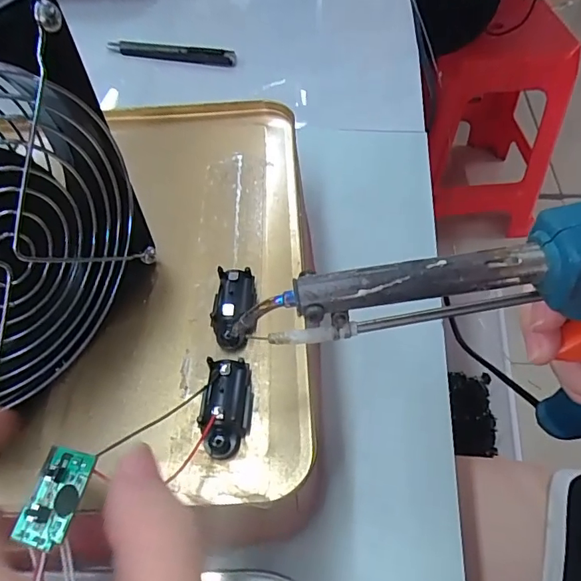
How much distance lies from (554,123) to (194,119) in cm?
108.3

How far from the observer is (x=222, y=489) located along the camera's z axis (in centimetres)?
17.0

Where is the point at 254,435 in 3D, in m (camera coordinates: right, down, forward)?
(-0.013, 0.054, 0.181)

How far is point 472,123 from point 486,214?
0.323 meters

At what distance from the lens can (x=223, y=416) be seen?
0.173 meters

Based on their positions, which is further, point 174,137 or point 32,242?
point 174,137

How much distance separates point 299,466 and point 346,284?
0.069 m

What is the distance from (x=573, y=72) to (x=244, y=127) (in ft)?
3.305

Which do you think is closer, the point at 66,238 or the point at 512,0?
the point at 66,238

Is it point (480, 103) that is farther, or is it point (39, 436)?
point (480, 103)

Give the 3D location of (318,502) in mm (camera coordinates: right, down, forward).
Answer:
(13, 96, 222)

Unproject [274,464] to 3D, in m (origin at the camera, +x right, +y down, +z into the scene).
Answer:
(-0.006, 0.062, 0.175)

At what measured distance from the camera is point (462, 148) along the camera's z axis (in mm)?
1518

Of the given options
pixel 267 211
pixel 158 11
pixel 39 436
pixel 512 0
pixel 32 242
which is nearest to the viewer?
pixel 32 242

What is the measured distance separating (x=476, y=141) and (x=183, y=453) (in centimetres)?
153.9

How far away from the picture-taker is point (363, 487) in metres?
0.226

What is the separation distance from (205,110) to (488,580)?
38.6cm

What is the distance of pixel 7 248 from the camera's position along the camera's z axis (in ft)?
0.516

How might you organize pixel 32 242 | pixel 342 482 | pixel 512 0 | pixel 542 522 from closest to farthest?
pixel 32 242
pixel 342 482
pixel 542 522
pixel 512 0

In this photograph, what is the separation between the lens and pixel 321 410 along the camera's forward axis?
237 mm

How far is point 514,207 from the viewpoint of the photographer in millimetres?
1266

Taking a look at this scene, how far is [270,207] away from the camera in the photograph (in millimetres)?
255

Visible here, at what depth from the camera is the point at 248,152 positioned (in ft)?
0.925
